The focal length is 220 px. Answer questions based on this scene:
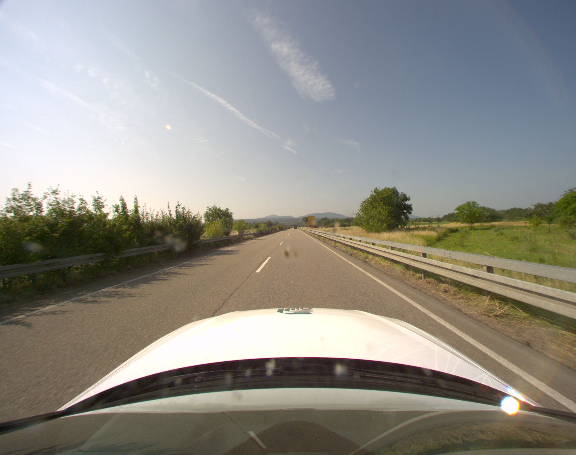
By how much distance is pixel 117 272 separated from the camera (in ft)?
26.6

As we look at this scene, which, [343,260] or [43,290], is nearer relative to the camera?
[43,290]

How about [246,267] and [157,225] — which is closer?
[246,267]

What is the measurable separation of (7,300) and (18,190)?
2.87 meters

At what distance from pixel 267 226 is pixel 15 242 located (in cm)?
4556

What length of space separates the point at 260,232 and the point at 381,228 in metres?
21.5

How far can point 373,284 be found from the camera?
5623 mm

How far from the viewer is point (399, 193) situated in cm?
5290

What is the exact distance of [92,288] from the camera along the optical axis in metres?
5.75

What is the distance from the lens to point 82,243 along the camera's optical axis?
6.79m

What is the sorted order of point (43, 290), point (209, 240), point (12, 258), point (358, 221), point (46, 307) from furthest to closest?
point (358, 221), point (209, 240), point (43, 290), point (12, 258), point (46, 307)

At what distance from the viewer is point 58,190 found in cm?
711

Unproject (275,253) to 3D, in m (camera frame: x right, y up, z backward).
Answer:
(-0.96, -1.58, -12.72)

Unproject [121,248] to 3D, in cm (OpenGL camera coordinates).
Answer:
(-638, -83, -807)

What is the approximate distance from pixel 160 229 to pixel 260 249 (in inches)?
250

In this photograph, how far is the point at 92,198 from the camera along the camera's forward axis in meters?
8.10

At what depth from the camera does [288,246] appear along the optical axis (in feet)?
55.4

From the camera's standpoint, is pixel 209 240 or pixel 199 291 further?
pixel 209 240

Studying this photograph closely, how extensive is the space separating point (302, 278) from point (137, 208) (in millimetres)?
8594

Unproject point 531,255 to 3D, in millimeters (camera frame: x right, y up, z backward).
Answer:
(17205, -2045, -15468)

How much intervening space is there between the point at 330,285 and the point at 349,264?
3033 millimetres

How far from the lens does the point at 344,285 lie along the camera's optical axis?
18.2 ft

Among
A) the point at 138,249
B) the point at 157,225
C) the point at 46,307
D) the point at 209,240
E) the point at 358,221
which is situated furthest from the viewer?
the point at 358,221
